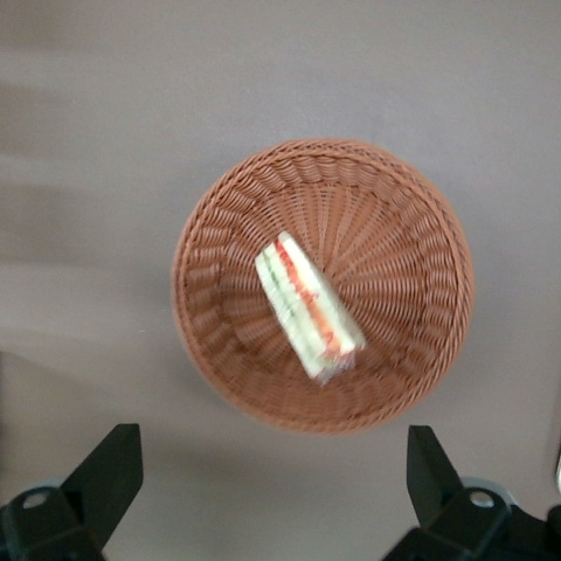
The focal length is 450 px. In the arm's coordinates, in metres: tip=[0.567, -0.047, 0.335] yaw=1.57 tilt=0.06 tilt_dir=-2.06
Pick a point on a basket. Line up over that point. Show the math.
Basket: pixel (374, 224)
Going straight down, the gripper lands at: (310, 307)
Offset right in the image ~ 0.063 m
Offset up in the image ~ 0.071 m
Image right, in the arm's axes = (cos(yaw), sin(yaw)) = (cos(1.57), sin(1.57)) = (0.001, 1.000)
Image up, in the arm's axes = (-sin(yaw), cos(yaw)) = (-1.000, 0.001)
Move = offset right * image right + offset up * image up = 0.063 * (0.001, 1.000) + 0.071 * (-1.000, 0.001) = (-0.071, 0.063) m
Goal = tip + move = (0.567, -0.047) + (-0.071, 0.063) = (0.496, 0.016) m
Length of the move = sqrt((-0.071)**2 + 0.063**2) = 0.095 m
Already lined up (within 0.02 m)? 0.095 >= 0.02, so no
